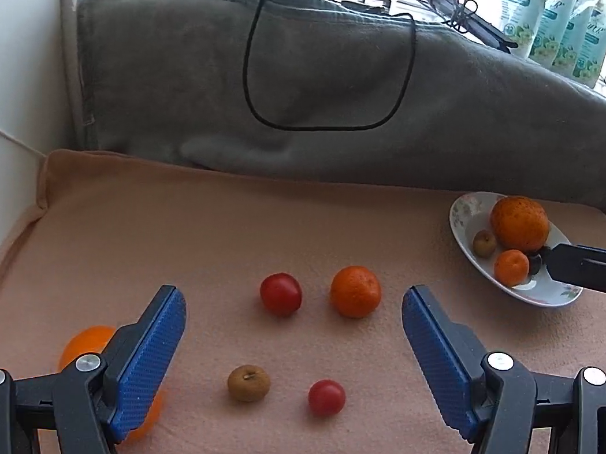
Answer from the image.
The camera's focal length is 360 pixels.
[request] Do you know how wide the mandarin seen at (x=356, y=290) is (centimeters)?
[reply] Around 4.0 cm.
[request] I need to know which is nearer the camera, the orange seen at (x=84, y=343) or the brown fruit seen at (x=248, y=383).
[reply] The orange.
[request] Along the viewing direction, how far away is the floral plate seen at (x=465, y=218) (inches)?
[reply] Around 14.2 in.
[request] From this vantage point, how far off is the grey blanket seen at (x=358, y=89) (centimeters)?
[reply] Around 32.7 cm.
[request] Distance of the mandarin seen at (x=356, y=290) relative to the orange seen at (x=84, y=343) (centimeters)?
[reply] Around 18.9 cm.
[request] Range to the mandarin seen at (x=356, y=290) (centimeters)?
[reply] Around 25.5 cm.
